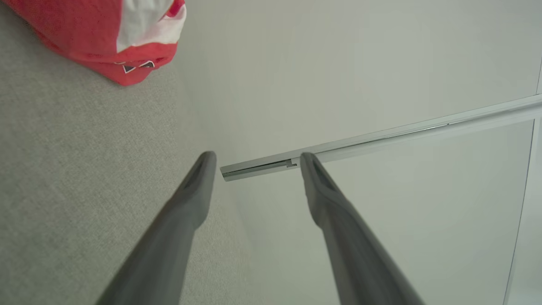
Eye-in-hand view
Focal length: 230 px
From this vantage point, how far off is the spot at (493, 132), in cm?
~69.4 cm

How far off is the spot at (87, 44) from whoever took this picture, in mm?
~139 mm

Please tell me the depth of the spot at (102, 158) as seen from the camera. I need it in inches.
~7.3 in

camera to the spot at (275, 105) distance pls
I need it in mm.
~680 mm

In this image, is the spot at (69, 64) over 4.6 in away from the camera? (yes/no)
Yes

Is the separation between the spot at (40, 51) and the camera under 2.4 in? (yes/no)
No

